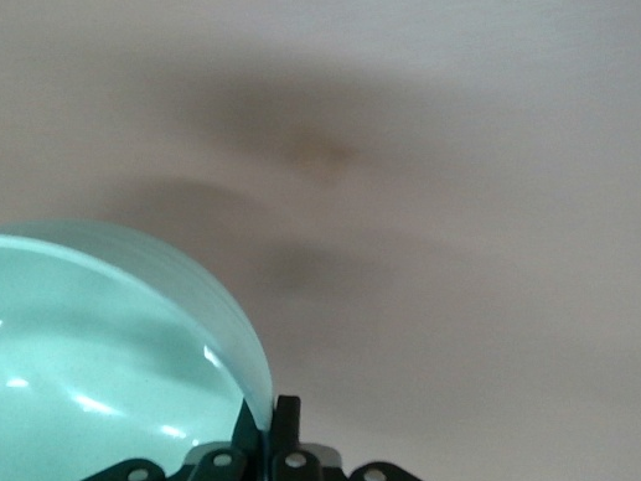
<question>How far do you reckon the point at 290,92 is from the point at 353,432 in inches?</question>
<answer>The segment joining the point at 290,92 and the point at 353,432 has a length of 8.4 in.</answer>
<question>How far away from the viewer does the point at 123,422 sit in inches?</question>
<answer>The depth at the point at 123,422 is 7.5 in.</answer>
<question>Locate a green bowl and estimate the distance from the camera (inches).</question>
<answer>67,367, 7.2 in</answer>
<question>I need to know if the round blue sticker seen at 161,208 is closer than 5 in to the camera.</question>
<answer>This image doesn't seem to have a round blue sticker in it.</answer>
